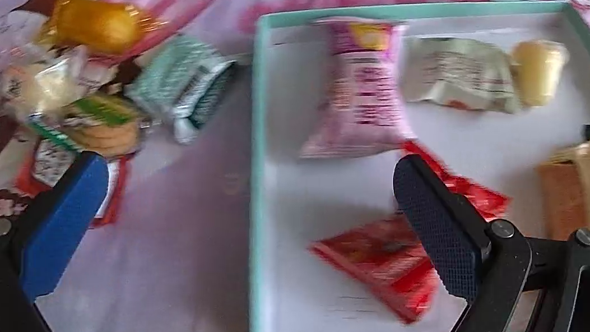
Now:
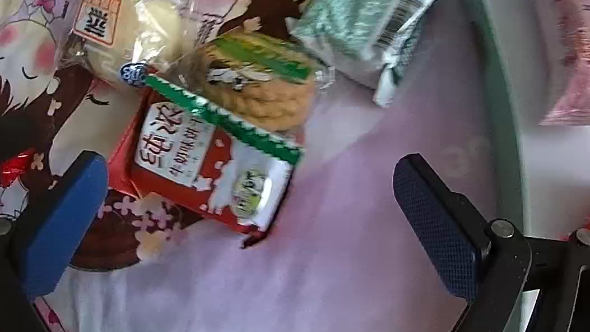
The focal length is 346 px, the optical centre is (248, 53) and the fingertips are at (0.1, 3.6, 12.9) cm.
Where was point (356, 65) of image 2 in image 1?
[163, 116]
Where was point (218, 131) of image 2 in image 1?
[76, 156]
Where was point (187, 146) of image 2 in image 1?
[61, 165]
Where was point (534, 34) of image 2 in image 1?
[319, 84]
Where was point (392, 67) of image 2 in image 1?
[185, 116]
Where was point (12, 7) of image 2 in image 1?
out of view
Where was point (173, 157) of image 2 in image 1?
[52, 171]
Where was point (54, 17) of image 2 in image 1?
out of view
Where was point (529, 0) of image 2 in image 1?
[322, 56]
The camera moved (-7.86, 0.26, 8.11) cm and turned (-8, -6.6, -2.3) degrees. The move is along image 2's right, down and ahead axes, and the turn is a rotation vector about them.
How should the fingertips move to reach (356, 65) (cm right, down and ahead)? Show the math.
Match in image 1: (163, 116)
Lens distortion: small
With the camera's turn undone = (163, 116) rotated by (8, 6.6, 2.3) degrees = (204, 64)
Parallax in x = 204 − 356 = -152 px
Pixels from centre = 204 − 248 = -44 px
Depth = (focal length × move right − pixels from centre × move ahead) ÷ parallax = (346 × (-7.86) − (-44) × 8.11) ÷ (-152) = (-2719.56 − (-356.84)) ÷ (-152) = -2362.72 ÷ (-152) = 15.5 cm
Right of the camera ≈ 5.0 cm
Down from the camera ≈ 0.6 cm
From the fingertips = (right, down, depth) − fingertips = (5.0, 0.6, 15.5) − (0.1, 3.6, 12.9) = (4.9, -3.0, 2.6) cm
Is that point where the fingertips would close? no
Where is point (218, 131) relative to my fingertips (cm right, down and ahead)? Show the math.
Match in image 1: (76, 156)
Lens distortion: too large to triangulate
Estimated depth ≈ 13.6 cm
Right of the camera = (x − centre x) × depth ÷ focal length = (218 − 248) × 13.6 ÷ 346 = -1.2 cm
Down from the camera = (y − centre y) × depth ÷ focal length = (131 − 53) × 13.6 ÷ 346 = 3.1 cm
From the fingertips = (right, down, depth) − fingertips = (-1.2, 3.1, 13.6) − (0.1, 3.6, 12.9) = (-1.3, -0.5, 0.7) cm
Is that point where the fingertips would close? maybe
